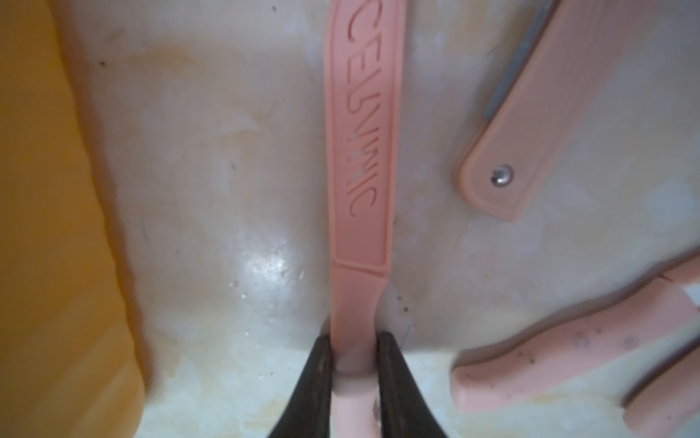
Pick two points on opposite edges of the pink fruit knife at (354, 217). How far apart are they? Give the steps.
Actual size ~ 2.0 cm
Opposite edges: (329, 216), (392, 219)
Apparent size = sqrt((392 - 329)**2 + (219 - 216)**2) = 63 px
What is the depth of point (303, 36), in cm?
6.5
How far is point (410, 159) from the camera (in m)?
0.075
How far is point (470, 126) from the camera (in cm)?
7.2
